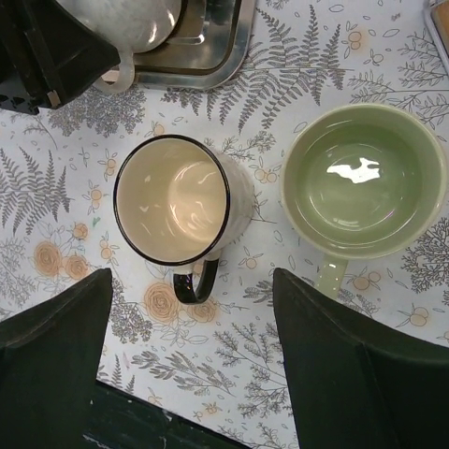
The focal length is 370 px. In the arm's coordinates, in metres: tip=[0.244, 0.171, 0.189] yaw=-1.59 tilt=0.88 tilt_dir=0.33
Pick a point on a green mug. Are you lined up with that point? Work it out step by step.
Green mug: at (364, 178)
Going straight down, the gripper lands at: (275, 239)
Offset right in the image ≈ 0.068 m
Offset up in the image ≈ 0.049 m
Image right, in the arm's axes = (cos(yaw), sin(yaw)) = (cos(-1.59), sin(-1.59)) = (-0.019, -1.000)
Image up, in the arm's axes = (-sin(yaw), cos(yaw)) = (1.000, -0.019)
Move = offset right · image right + offset up · image up = 0.068 · (-0.019, -1.000) + 0.049 · (1.000, -0.019) = (0.048, -0.069) m
New position = tip + move = (0.244, 0.171) + (0.048, -0.069) = (0.292, 0.102) m
Length of the move = √(0.048² + (-0.069)²) = 0.084 m
Lined up (within 0.02 m)? 0.084 ≥ 0.02, so no
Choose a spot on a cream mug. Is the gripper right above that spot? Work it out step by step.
Cream mug: at (182, 196)
Going straight down, the gripper lands at: (275, 239)
Offset right in the image ≈ -0.083 m
Offset up in the image ≈ 0.036 m
Image right, in the arm's axes = (cos(yaw), sin(yaw)) = (cos(-1.59), sin(-1.59)) = (-0.019, -1.000)
Image up, in the arm's axes = (-sin(yaw), cos(yaw)) = (1.000, -0.019)
Move = offset right · image right + offset up · image up = -0.083 · (-0.019, -1.000) + 0.036 · (1.000, -0.019) = (0.038, 0.082) m
New position = tip + move = (0.244, 0.171) + (0.038, 0.082) = (0.282, 0.253) m
Length of the move = √(0.038² + 0.082²) = 0.090 m
Lined up (within 0.02 m)? 0.090 ≥ 0.02, so no
